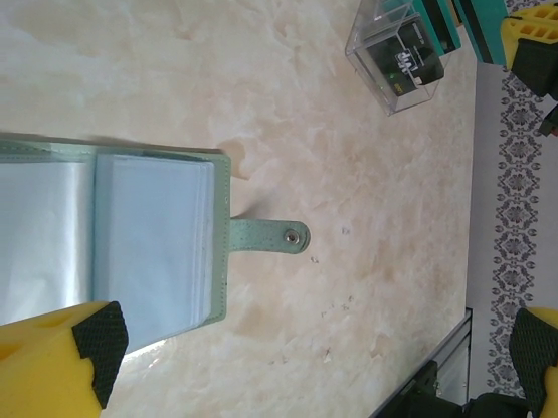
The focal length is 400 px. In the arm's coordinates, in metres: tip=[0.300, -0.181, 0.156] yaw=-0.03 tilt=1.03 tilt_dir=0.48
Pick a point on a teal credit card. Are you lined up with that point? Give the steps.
Teal credit card: at (482, 21)
Where the gripper would land, going straight down: (62, 253)
Offset right in the picture ≈ 0.306 m
Offset up in the picture ≈ 0.174 m
Picture right, in the arm's axes = (cos(yaw), sin(yaw)) = (cos(-0.03), sin(-0.03)) = (1.000, -0.030)
Picture up, in the arm's axes = (-sin(yaw), cos(yaw)) = (0.030, 1.000)
Move = offset right × picture right + offset up × picture up = 0.306 × (1.000, -0.030) + 0.174 × (0.030, 1.000) = (0.311, 0.165) m
Goal = tip + move = (0.300, -0.181) + (0.311, 0.165) = (0.611, -0.016) m
Length of the move = √(0.311² + 0.165²) = 0.352 m
Lined up (within 0.02 m)? 0.352 ≥ 0.02, so no
